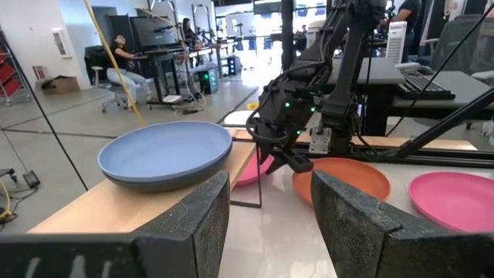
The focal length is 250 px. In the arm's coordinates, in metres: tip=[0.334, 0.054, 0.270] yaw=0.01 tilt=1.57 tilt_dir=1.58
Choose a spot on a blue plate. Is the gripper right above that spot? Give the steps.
Blue plate: at (164, 151)
Where the gripper would land: below the image
Gap right in the image ≈ -0.166 m
Gap up in the image ≈ 0.302 m
Image right, in the arm's axes = (cos(yaw), sin(yaw)) = (cos(0.01), sin(0.01)) = (1.000, 0.010)
Image up, in the arm's axes = (-sin(yaw), cos(yaw)) = (-0.010, 1.000)
Move = gap right × image right + gap up × image up = -0.166 × (1.000, 0.010) + 0.302 × (-0.010, 1.000) = (-0.169, 0.300) m
Target = tip + move = (0.334, 0.054) + (-0.169, 0.300) = (0.165, 0.354) m
Distance to move = √((-0.169)² + 0.300²) = 0.344 m
Lined up (within 0.02 m)? 0.344 ≥ 0.02, so no
